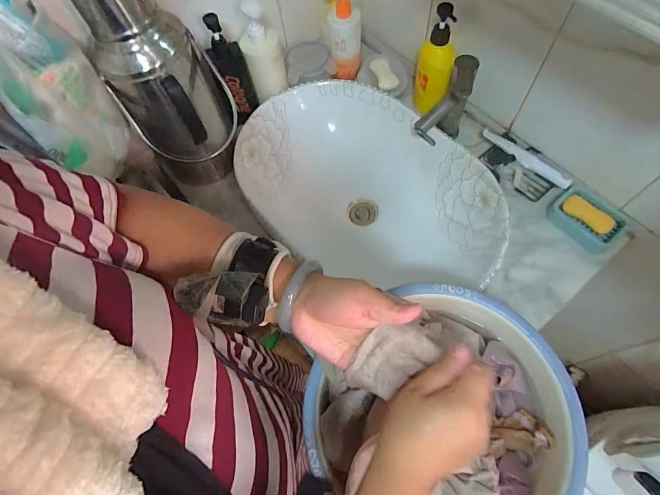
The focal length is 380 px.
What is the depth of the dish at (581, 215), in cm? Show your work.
Edge pixels: (557, 195), (615, 241)
Actual size: about 13.6 cm
Size in pixels = sqrt((615 - 557)^2 + (241 - 195)^2) = 74 px
Depth = focal length * actual size / size in pixels = 380 * 13.6 / 74 = 69.8 cm
